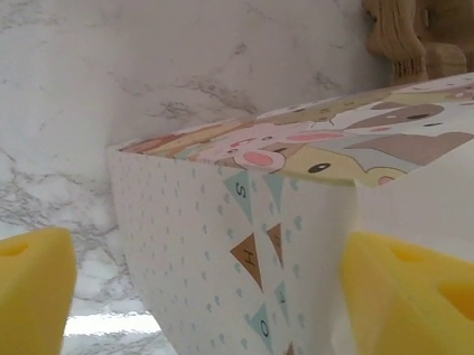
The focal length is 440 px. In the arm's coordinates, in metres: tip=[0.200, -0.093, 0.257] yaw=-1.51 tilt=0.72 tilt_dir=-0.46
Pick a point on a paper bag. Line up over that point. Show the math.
Paper bag: at (241, 211)
Where the gripper would land: (77, 187)
Error right in the image ≈ 0.020 m
Error up in the image ≈ 0.006 m, ignoring height (the point only appears below the landing spot because of the viewpoint)
Image right, in the arm's axes = (cos(yaw), sin(yaw)) = (cos(-1.51), sin(-1.51)) = (0.061, -0.998)
Image up, in the arm's axes = (-sin(yaw), cos(yaw)) = (0.998, 0.061)
Move = error right * image right + error up * image up = 0.020 * (0.061, -0.998) + 0.006 * (0.998, 0.061) = (0.007, -0.020) m
New position = tip + move = (0.200, -0.093) + (0.007, -0.020) = (0.207, -0.113) m
Distance to move = sqrt(0.007^2 + (-0.020)^2) = 0.021 m
Lined up already (within 0.02 m)? 0.021 >= 0.02, so no
